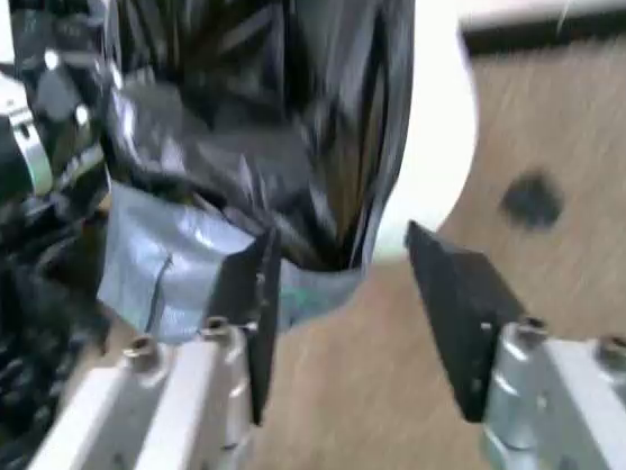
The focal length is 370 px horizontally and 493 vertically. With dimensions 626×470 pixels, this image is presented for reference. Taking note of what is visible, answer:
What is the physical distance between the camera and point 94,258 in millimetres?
657

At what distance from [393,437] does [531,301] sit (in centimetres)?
19.7

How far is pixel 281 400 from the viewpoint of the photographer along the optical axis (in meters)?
0.511

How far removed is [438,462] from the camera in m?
0.405

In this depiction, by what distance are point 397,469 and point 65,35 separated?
0.911 meters

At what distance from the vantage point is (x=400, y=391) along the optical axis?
1.479ft

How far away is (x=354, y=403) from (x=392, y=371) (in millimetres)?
58

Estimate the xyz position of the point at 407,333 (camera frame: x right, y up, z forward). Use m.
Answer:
(0.123, -0.097, 0.478)

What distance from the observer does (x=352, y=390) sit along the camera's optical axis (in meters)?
0.476

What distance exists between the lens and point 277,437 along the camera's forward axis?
1.618 feet

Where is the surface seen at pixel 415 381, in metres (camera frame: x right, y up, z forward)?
(0.125, -0.136, 0.449)

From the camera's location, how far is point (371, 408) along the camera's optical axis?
457mm

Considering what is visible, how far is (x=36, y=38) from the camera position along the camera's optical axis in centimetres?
78.8

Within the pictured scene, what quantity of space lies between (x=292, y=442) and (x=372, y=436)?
109 mm

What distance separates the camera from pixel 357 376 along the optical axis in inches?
18.89

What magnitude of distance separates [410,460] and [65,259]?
610 millimetres

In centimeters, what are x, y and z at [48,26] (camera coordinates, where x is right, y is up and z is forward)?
(-57.9, 34.2, 79.1)
